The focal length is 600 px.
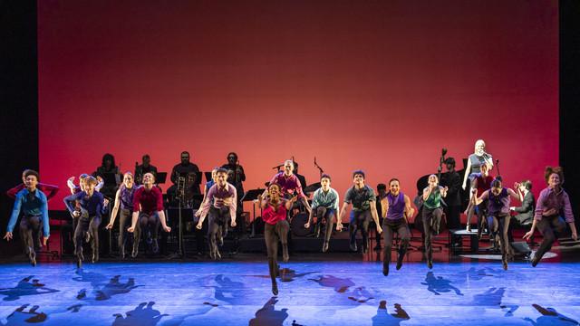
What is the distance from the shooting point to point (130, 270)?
10.5m

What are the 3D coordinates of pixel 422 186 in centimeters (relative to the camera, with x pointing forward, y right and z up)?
(1317, 291, -51)

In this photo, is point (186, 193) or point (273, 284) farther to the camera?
point (186, 193)

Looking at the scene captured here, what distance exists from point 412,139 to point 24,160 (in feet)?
32.3

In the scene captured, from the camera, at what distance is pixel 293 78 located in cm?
1534

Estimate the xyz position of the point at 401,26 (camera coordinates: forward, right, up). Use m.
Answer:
(15.08, 2.81, 3.43)

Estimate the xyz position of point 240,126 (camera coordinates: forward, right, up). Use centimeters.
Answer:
(1545, -127, 94)

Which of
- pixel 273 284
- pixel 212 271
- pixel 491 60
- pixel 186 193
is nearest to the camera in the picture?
pixel 273 284

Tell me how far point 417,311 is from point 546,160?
9.09m

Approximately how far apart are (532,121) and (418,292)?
26.9 ft

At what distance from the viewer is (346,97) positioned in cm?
1524

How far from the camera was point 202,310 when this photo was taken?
25.0ft

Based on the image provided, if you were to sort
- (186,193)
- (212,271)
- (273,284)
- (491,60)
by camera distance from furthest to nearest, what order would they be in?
1. (491,60)
2. (186,193)
3. (212,271)
4. (273,284)

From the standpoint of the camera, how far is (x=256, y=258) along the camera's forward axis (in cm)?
1163

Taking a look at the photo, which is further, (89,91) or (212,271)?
(89,91)

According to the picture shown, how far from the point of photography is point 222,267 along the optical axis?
35.0 feet

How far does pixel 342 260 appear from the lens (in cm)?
1132

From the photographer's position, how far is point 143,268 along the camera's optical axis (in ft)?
34.9

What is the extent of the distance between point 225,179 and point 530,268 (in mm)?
5510

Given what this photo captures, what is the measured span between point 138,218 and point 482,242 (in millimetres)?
7686

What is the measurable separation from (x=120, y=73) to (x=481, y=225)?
9820 millimetres

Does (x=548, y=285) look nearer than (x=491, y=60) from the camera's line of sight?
Yes

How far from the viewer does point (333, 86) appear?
15.2 m
